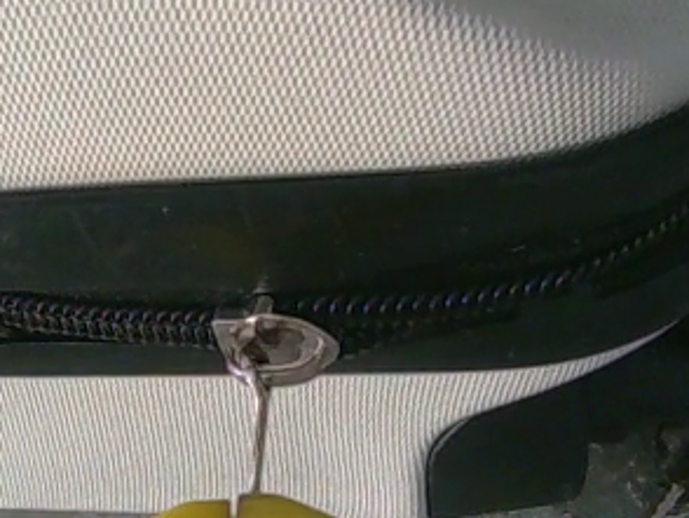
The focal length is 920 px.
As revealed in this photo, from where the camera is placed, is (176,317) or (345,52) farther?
(176,317)

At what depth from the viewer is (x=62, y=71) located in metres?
0.082

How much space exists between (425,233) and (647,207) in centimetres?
2.2

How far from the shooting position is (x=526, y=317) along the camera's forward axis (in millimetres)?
102

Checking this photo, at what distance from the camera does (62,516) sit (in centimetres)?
21.3

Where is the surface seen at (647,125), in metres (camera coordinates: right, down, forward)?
(0.029, -0.013, 0.091)

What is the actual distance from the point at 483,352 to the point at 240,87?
4.3cm

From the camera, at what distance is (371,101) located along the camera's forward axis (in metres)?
0.085

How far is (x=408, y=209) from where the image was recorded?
0.306 ft

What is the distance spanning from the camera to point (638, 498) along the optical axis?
202 millimetres

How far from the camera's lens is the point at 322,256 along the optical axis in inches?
3.82

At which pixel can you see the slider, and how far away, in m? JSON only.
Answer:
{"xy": [273, 338], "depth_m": 0.102}

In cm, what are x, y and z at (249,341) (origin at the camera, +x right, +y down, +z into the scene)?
(-1.1, 0.9, 10.2)

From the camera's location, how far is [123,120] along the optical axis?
0.086 meters

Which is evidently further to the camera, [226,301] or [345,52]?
[226,301]

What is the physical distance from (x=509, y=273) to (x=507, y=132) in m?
0.017

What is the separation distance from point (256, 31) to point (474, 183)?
27mm
